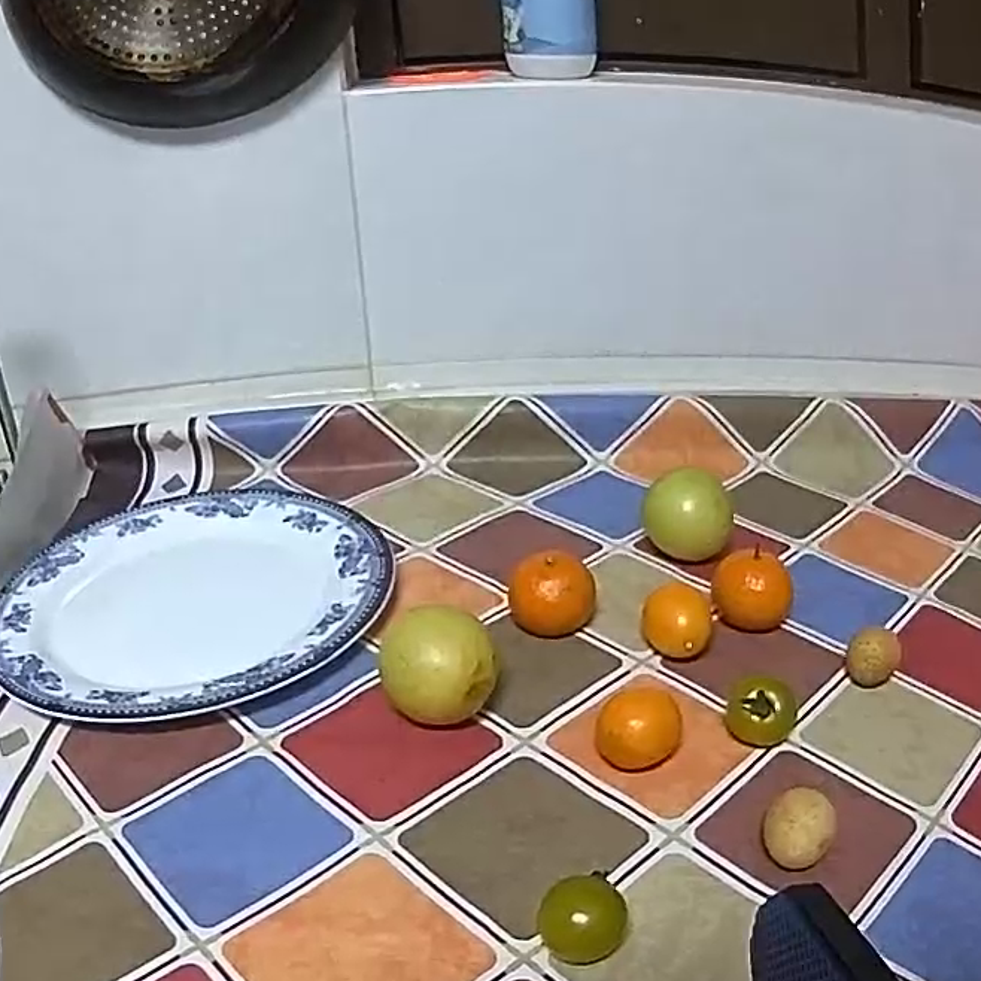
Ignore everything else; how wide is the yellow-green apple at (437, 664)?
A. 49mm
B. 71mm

A

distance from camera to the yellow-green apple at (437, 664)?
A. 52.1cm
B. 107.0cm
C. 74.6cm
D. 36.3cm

D

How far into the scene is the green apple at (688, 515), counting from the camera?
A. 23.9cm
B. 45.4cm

B

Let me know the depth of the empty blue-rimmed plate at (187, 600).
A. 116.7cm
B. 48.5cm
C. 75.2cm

B

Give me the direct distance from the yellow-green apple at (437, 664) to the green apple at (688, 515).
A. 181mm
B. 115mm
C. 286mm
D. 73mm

A

